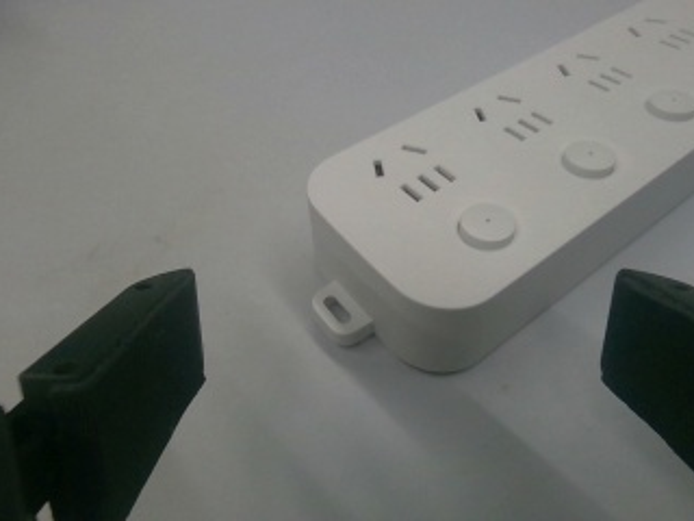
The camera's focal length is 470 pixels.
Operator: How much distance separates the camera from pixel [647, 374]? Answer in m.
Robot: About 0.080 m
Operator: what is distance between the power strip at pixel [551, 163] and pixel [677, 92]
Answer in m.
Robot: About 0.057 m
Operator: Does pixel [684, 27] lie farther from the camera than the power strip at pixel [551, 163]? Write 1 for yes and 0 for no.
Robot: 1
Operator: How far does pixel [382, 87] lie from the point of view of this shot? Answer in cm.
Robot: About 22.5 cm
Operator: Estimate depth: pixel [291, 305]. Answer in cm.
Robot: About 14.8 cm
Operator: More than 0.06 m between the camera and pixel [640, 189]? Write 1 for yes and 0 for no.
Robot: 1
